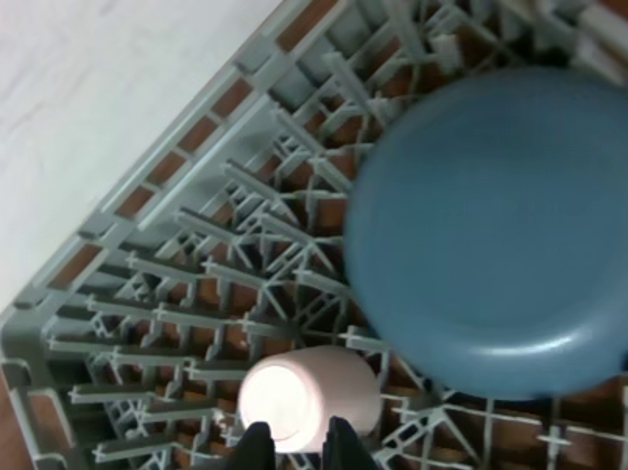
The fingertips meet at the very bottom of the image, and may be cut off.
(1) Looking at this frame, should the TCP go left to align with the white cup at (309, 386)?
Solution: No
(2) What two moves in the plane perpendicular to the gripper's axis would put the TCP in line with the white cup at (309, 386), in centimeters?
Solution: 1.1 cm right / 10.8 cm down
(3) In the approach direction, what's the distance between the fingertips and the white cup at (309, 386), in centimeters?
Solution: 16.9 cm
